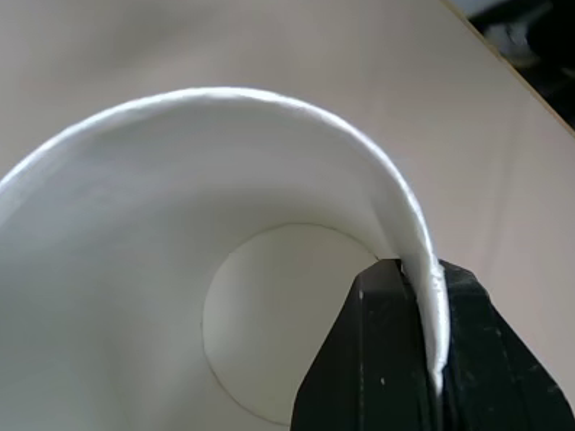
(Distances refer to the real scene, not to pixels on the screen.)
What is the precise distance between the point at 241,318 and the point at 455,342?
3.05 inches

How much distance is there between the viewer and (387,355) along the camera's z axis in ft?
0.209

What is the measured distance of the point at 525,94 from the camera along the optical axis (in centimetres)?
31.3

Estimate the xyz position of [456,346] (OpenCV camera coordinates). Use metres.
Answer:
(0.019, 0.015, 0.064)

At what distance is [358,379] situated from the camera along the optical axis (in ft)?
0.203

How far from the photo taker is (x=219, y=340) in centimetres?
13.5

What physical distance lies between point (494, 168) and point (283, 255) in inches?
7.91

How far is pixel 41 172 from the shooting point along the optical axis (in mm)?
75

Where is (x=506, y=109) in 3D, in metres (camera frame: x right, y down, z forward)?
(0.122, -0.060, 0.310)

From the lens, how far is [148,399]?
12.0cm

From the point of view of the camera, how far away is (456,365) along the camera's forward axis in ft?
0.202

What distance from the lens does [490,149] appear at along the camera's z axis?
0.301 m

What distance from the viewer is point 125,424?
0.364 ft

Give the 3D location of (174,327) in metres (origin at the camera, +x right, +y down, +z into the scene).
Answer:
(-0.025, 0.025, 0.130)

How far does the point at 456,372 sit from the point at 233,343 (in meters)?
0.081
